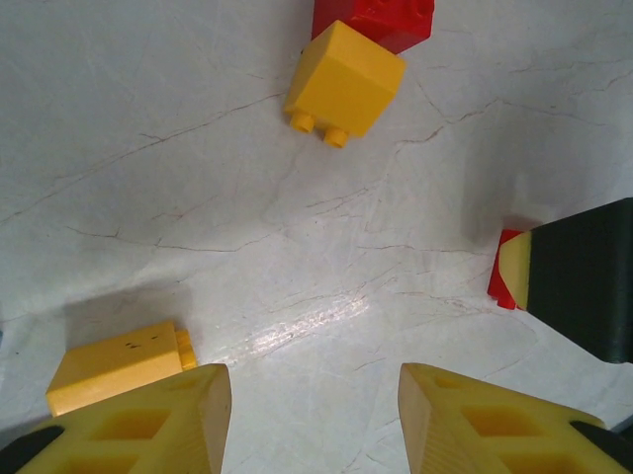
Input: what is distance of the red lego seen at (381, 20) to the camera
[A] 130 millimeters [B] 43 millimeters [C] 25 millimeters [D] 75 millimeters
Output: A
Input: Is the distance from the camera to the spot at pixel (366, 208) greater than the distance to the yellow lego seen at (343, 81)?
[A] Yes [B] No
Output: A
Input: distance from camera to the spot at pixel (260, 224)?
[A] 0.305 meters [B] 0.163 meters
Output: B
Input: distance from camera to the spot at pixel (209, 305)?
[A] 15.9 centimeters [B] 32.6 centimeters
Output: A
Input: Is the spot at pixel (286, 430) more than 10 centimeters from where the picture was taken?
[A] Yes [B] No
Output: A
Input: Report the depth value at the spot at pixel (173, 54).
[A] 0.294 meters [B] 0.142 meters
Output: B
